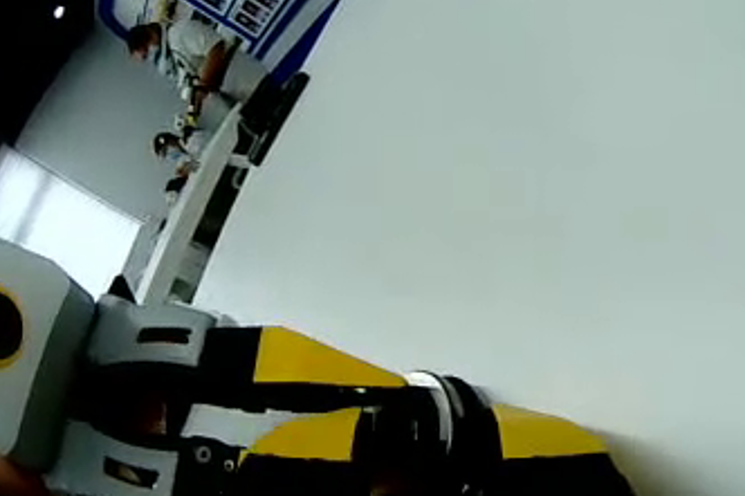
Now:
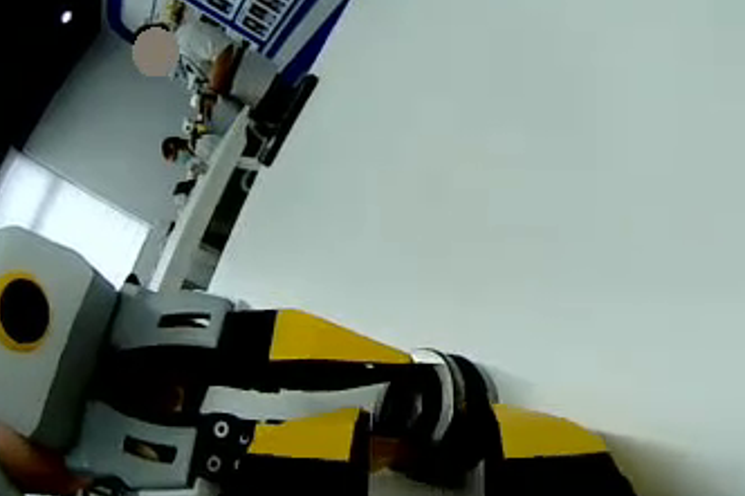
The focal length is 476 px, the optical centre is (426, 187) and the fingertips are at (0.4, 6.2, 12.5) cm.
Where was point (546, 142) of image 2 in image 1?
[539, 152]
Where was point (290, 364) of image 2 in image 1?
[275, 386]
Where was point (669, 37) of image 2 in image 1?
[668, 41]
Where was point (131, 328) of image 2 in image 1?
[109, 343]
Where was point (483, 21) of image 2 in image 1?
[475, 23]
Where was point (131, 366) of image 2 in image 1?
[110, 383]
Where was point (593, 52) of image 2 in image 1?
[588, 57]
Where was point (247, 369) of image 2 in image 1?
[231, 390]
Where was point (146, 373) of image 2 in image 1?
[126, 391]
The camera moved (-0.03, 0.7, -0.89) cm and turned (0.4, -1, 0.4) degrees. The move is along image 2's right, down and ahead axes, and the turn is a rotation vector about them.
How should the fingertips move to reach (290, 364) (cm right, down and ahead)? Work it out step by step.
Match in image 1: (275, 386)
Lens distortion: too large to triangulate
Estimated depth ≈ 13.8 cm
Right of the camera ≈ -4.3 cm
Down from the camera ≈ 5.6 cm
Offset = (right, down, depth) - fingertips = (-4.3, 5.6, 13.8) - (0.4, 6.2, 12.5) = (-4.7, -0.6, 1.3) cm
Between the fingers? maybe
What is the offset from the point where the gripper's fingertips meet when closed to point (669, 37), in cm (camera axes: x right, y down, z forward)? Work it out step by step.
Match in image 1: (668, 41)
Lens distortion: too large to triangulate
Estimated depth ≈ 15.0 cm
Right of the camera ≈ 8.8 cm
Down from the camera ≈ -5.5 cm
Offset = (right, down, depth) - fingertips = (8.8, -5.5, 15.0) - (0.4, 6.2, 12.5) = (8.4, -11.7, 2.5) cm
Between the fingers? no
